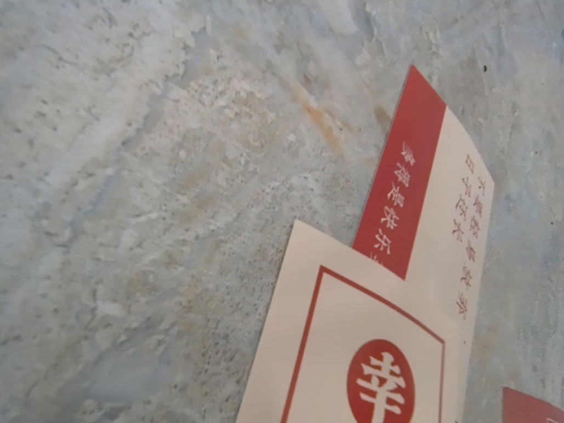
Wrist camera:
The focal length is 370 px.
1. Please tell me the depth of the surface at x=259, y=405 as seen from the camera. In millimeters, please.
102 mm
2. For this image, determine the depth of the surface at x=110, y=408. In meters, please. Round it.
0.08 m
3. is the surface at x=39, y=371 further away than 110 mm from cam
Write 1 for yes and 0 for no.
0
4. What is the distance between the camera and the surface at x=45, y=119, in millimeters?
88 mm
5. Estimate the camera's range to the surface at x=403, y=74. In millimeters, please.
198 mm
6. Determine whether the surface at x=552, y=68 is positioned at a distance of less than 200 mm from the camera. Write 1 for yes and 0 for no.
0
